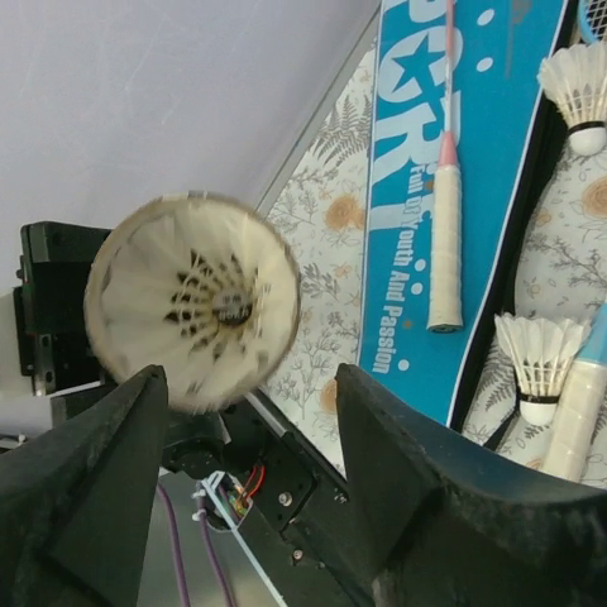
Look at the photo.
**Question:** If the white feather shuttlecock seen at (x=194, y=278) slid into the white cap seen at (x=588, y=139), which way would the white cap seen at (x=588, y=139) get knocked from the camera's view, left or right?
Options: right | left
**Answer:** right

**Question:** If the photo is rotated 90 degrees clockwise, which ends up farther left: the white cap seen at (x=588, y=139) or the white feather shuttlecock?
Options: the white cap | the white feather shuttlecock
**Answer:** the white feather shuttlecock

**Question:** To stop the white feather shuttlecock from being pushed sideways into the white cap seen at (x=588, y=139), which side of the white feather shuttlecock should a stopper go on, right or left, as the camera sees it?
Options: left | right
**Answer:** right

